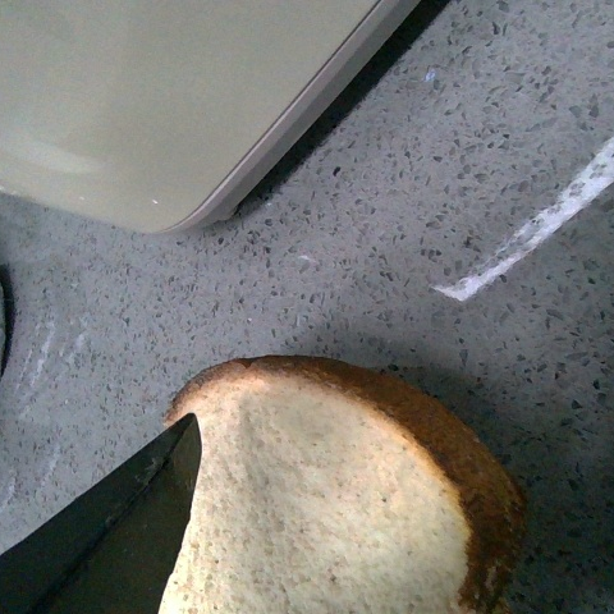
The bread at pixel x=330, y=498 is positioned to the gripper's left.
